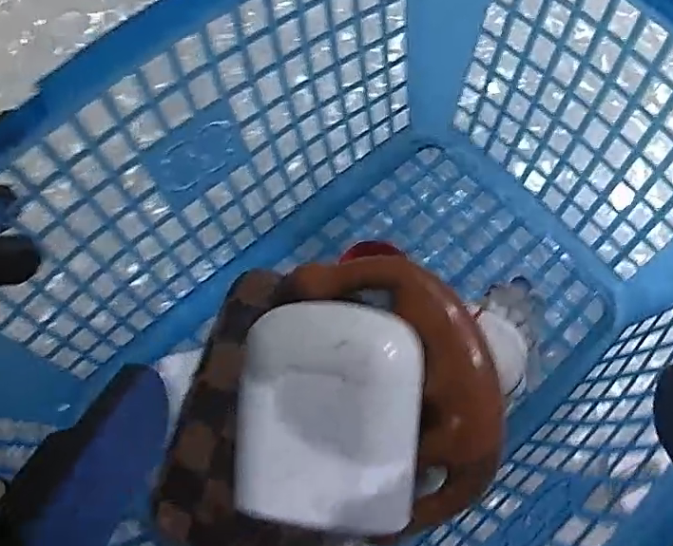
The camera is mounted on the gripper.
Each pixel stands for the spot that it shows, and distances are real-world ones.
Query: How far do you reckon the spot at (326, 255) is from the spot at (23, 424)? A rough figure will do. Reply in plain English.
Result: About 153 millimeters, straight-line.
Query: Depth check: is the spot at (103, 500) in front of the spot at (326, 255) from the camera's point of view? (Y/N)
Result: Y
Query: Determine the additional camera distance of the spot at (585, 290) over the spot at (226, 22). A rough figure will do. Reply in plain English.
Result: Estimated 76 millimeters.
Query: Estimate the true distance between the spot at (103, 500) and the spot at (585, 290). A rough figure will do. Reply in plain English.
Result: 226 millimeters
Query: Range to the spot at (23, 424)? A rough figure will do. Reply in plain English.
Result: Roughly 203 millimeters from the viewpoint.
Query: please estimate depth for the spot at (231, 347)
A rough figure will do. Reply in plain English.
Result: 208 millimeters from the camera.
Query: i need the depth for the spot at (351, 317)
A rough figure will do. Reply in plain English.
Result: The spot at (351, 317) sits about 169 millimeters away.
